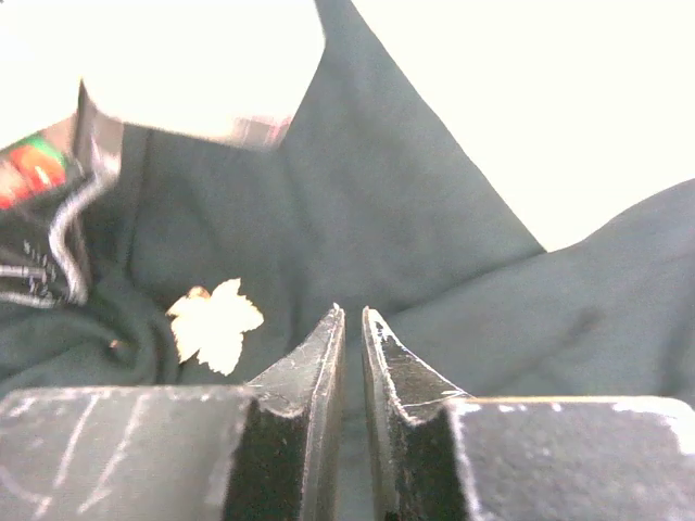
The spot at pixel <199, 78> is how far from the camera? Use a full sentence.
The distance from the camera to the spot at pixel <199, 78> is 0.090 metres.
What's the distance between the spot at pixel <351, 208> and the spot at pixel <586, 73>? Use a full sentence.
The estimated distance from the spot at pixel <586, 73> to the spot at pixel <351, 208> is 0.193 metres.
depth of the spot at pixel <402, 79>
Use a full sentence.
Along the camera's viewing axis, the spot at pixel <402, 79> is 0.253 metres out.
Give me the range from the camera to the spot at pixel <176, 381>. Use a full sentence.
The spot at pixel <176, 381> appears at a camera distance of 0.190 metres.
